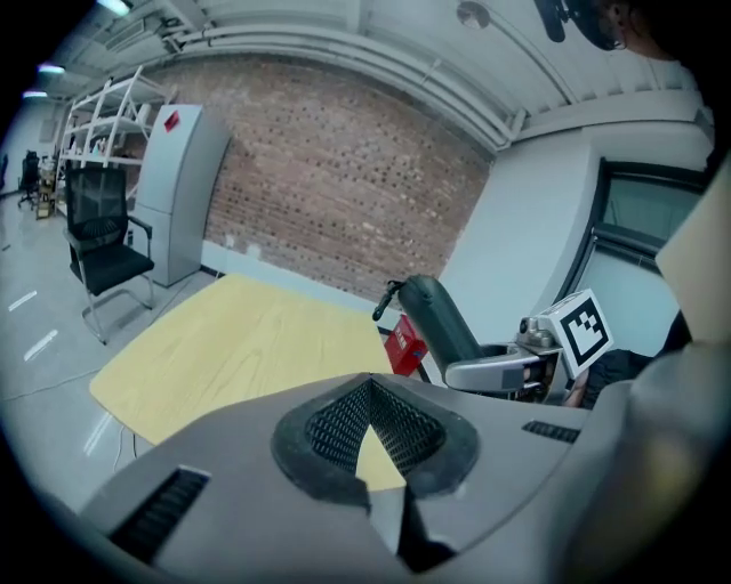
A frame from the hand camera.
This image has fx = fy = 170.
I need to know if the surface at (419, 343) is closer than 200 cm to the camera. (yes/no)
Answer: Yes
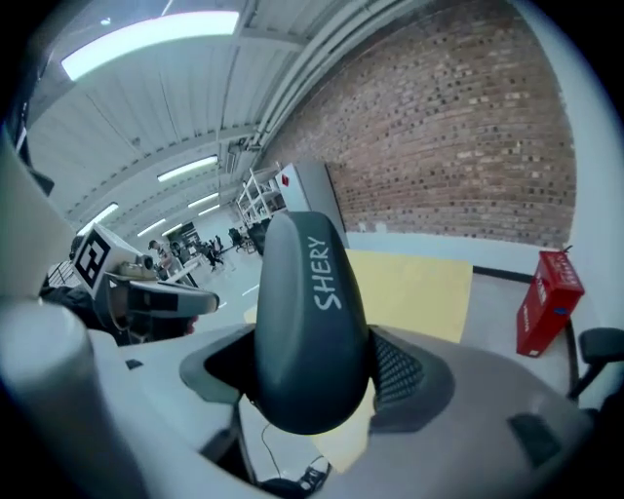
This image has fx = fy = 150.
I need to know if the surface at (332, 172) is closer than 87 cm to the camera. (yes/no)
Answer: No
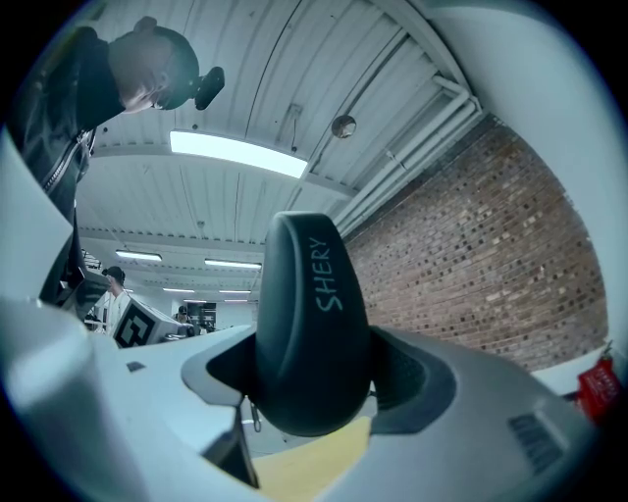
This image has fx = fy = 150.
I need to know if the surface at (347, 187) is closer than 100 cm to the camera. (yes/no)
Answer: No
